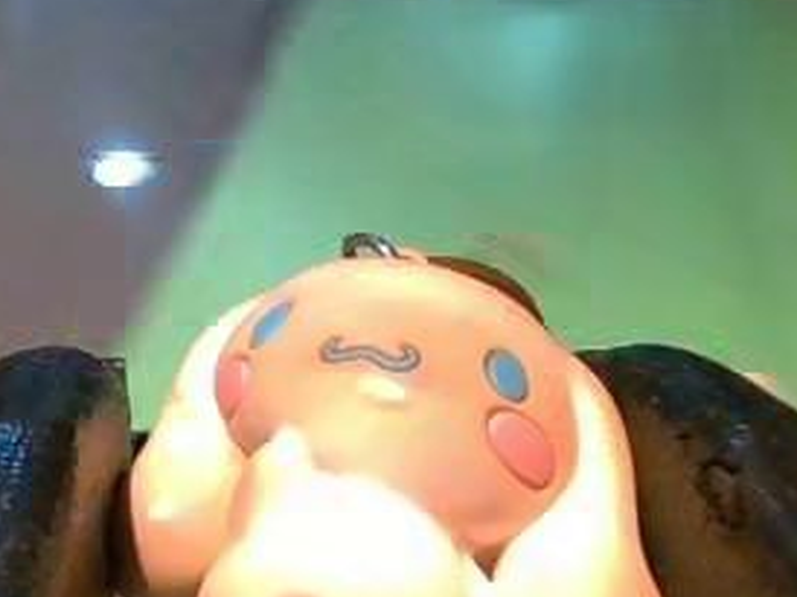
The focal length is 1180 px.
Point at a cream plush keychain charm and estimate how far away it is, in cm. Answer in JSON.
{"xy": [385, 481], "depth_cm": 8.1}
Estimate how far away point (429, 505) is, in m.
0.080
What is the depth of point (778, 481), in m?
0.073
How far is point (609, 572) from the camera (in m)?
0.079
